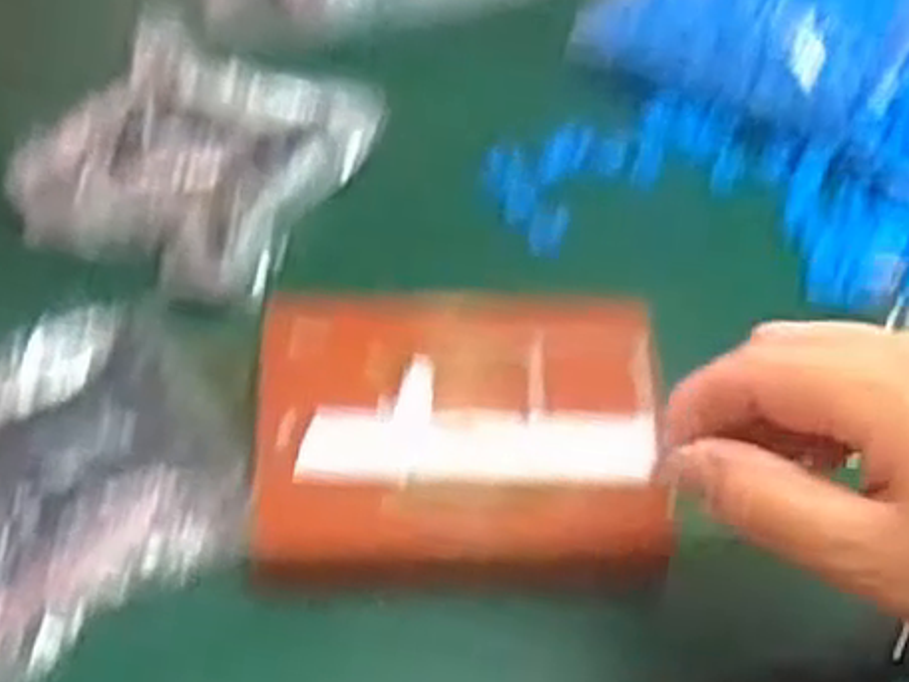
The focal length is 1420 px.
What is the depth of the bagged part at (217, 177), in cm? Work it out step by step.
Endpoints: (14, 150), (285, 251)
Real size: about 11.7 cm
Apparent size = sqrt((285 - 14)^2 + (251 - 150)^2) = 289 px
Depth = focal length * real size / apparent size = 1420 * 11.7 / 289 = 57.5 cm
